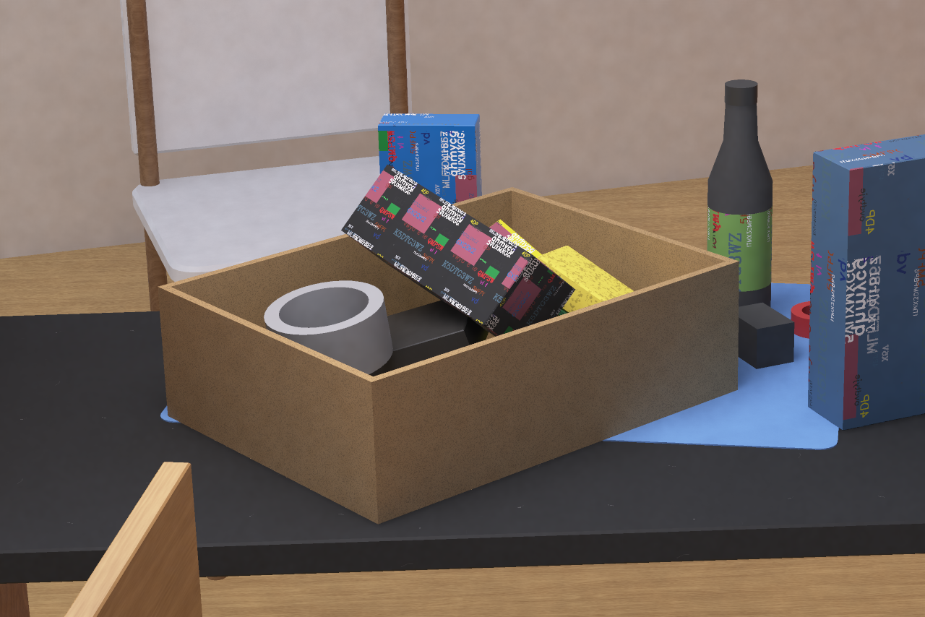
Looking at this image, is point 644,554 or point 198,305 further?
point 198,305

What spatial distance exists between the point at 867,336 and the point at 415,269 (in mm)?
383

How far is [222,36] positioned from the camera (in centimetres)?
350.5

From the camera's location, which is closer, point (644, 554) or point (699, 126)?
point (644, 554)

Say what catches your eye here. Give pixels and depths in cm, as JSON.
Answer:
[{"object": "box", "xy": [455, 256], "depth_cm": 203.4}, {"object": "bottle", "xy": [742, 196], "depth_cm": 221.5}]

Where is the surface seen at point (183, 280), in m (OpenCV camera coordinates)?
(-0.240, -0.024, 2.082)

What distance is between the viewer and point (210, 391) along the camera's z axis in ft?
6.703

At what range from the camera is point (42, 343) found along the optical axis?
7.513 ft

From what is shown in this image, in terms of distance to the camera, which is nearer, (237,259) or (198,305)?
(198,305)

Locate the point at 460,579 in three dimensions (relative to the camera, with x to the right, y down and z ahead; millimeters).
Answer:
(-2, 373, 3333)

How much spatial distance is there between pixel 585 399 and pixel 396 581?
54.08 inches

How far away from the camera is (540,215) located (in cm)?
227.0

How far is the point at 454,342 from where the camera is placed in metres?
2.017

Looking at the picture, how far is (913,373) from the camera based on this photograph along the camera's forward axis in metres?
2.046

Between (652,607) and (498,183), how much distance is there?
71.14 inches

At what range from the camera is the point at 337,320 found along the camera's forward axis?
2060 millimetres

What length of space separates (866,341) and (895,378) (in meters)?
0.049

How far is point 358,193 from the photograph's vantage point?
136.82 inches
